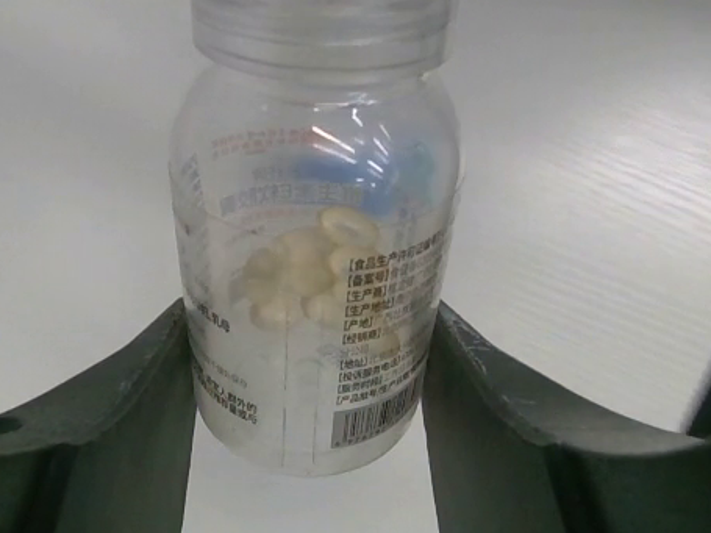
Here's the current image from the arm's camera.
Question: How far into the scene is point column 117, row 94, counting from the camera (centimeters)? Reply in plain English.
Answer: Relative to the camera, point column 117, row 94 sits at a depth of 38.7 cm.

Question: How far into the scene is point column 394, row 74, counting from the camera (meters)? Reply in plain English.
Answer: The distance between the lens and point column 394, row 74 is 0.116 m.

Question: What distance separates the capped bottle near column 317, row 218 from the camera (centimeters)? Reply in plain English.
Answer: The depth of the capped bottle near column 317, row 218 is 9.3 cm.

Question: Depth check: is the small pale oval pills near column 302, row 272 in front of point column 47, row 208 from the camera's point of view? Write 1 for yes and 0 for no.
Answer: 1

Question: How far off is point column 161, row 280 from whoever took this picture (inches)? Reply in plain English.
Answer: Along the camera's viewing axis, point column 161, row 280 is 15.0 in out.

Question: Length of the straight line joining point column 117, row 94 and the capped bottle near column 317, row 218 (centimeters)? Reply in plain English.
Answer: Measured point to point, point column 117, row 94 and the capped bottle near column 317, row 218 are 34.6 cm apart.

